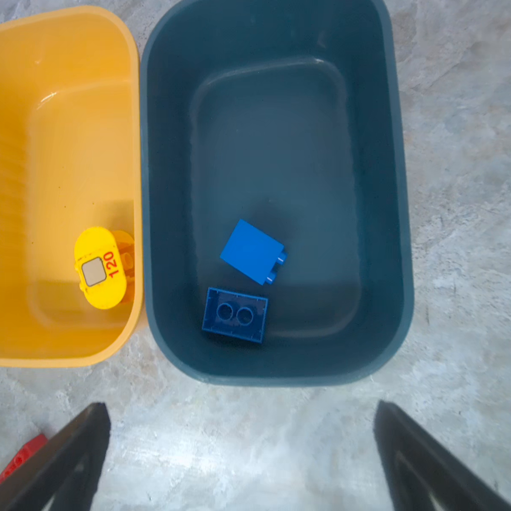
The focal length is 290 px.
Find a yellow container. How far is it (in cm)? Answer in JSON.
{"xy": [43, 162], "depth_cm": 28.1}
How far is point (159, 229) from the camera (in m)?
0.200
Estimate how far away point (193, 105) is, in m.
0.250
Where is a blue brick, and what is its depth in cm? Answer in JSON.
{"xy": [228, 320], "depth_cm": 22.1}
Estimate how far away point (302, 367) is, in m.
0.182
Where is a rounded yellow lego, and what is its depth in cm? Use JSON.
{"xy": [103, 249], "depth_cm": 23.0}
